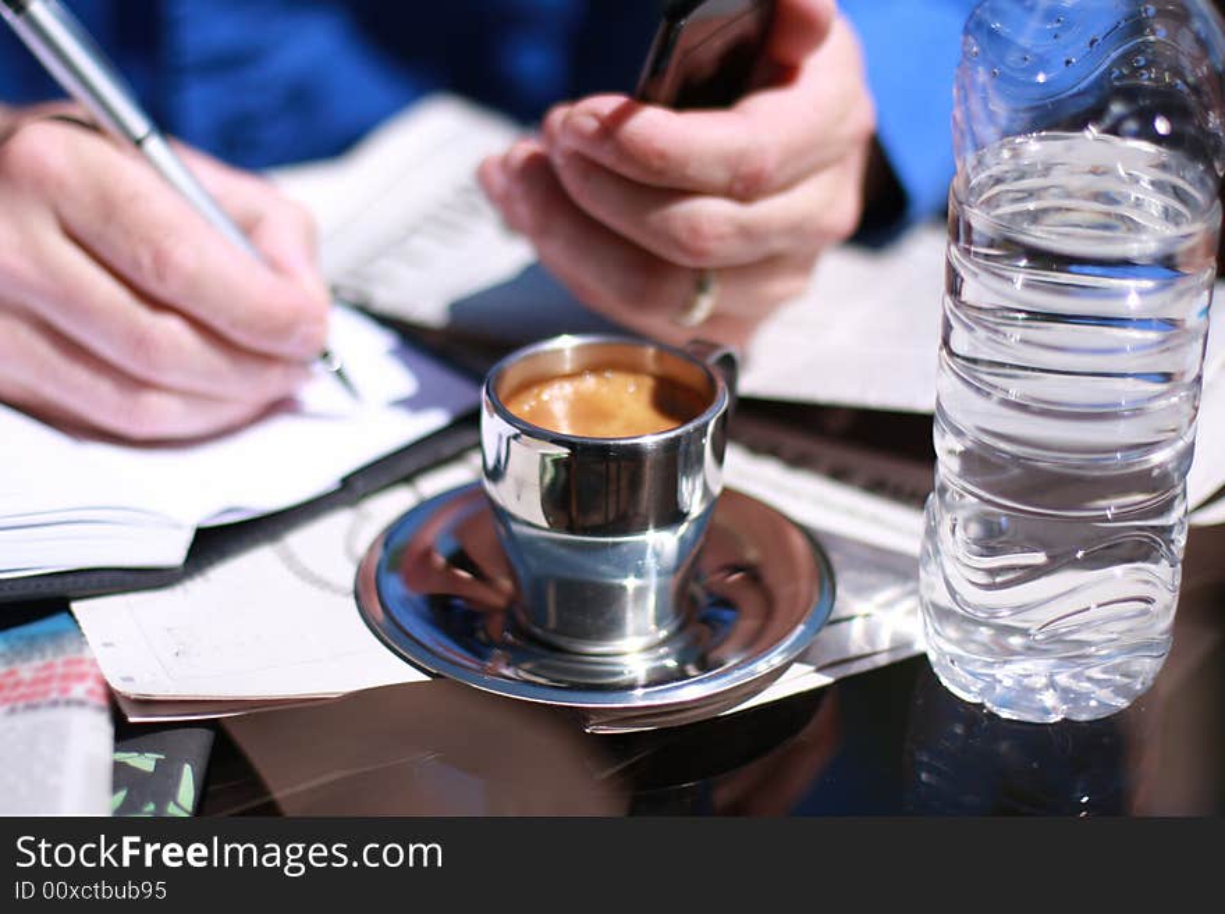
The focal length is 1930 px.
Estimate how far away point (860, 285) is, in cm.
69.3
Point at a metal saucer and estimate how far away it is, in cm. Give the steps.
Position in the image: (691, 669)
Edges: (361, 603), (824, 619)
Size in the image = sqrt((824 - 361)^2 + (619 - 603)^2) = 463 px
Physical size ≈ 12.3 cm
Distance = focal length * physical size / size in the image = 1930 * 12.3 / 463 = 51.3 cm
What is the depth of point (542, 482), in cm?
47.9
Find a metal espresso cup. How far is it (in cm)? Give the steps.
Position in the image: (606, 495)
Edges: (586, 651), (622, 340)
Size in the image = sqrt((622 - 586)^2 + (651 - 340)^2) = 313 px
Physical size ≈ 8.0 cm
Distance = focal length * physical size / size in the image = 1930 * 8.0 / 313 = 49.3 cm
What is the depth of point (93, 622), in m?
0.504
